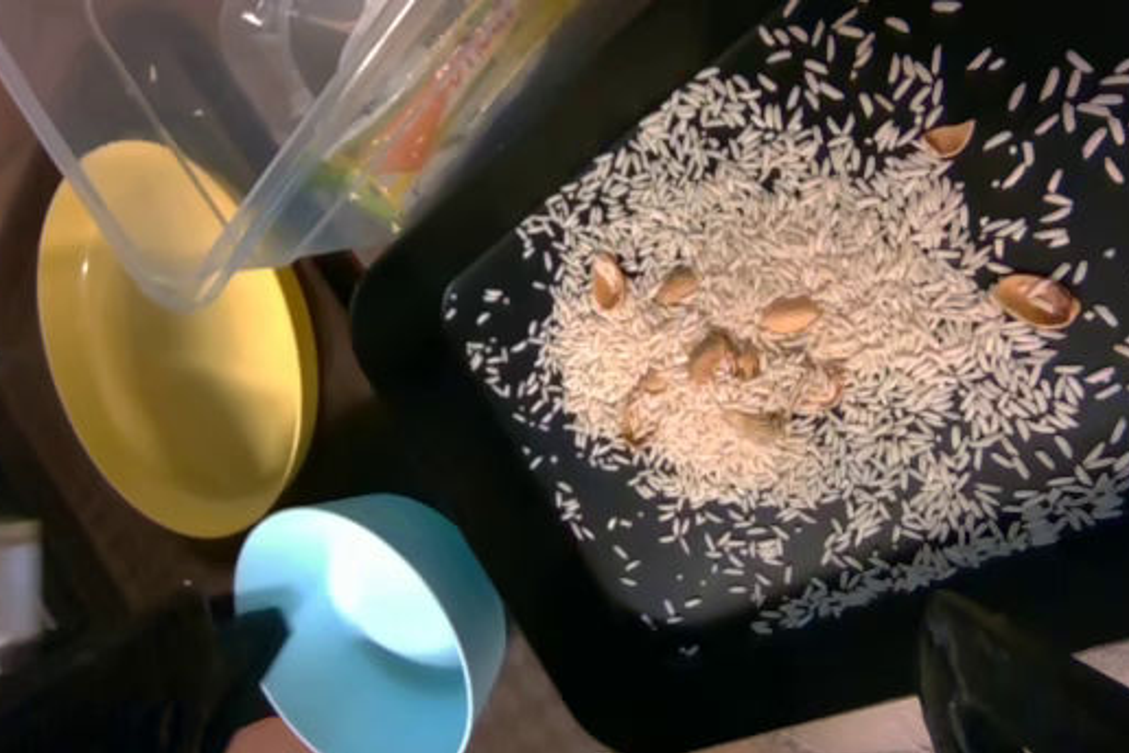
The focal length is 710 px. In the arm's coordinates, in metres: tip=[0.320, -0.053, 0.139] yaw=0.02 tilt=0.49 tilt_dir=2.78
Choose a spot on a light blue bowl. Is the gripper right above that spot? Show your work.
Light blue bowl: pixel (366, 570)
Going straight down, the gripper lands at: (767, 402)
Error right in the picture ≈ -0.168 m
Error up in the picture ≈ -0.101 m
Picture right, in the arm's axes = (cos(yaw), sin(yaw)) = (cos(0.02), sin(0.02)) = (1.000, 0.020)
Picture up, in the arm's axes = (-sin(yaw), cos(yaw)) = (-0.020, 1.000)
Move = error right × picture right + error up × picture up = -0.168 × (1.000, 0.020) + (-0.101) × (-0.020, 1.000) = (-0.166, -0.104) m
New position = tip + move = (0.320, -0.053) + (-0.166, -0.104) = (0.154, -0.157) m
Length of the move = √((-0.166)² + (-0.104)²) = 0.196 m
Lined up (within 0.02 m)? 0.196 ≥ 0.02, so no
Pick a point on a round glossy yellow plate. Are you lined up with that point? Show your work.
Round glossy yellow plate: pixel (184, 386)
Going straight down, the gripper lands at: (767, 402)
Error right in the picture ≈ -0.281 m
Error up in the picture ≈ -0.029 m (as if seen from straight overhead; perspective puts the point's pixel above the landing spot)
Picture right, in the arm's axes = (cos(yaw), sin(yaw)) = (cos(0.02), sin(0.02)) = (1.000, 0.020)
Picture up, in the arm's axes = (-sin(yaw), cos(yaw)) = (-0.020, 1.000)
Move = error right × picture right + error up × picture up = -0.281 × (1.000, 0.020) + (-0.029) × (-0.020, 1.000) = (-0.280, -0.035) m
New position = tip + move = (0.320, -0.053) + (-0.280, -0.035) = (0.040, -0.088) m
Length of the move = √((-0.280)² + (-0.035)²) = 0.282 m
Lined up (within 0.02 m)? 0.282 ≥ 0.02, so no
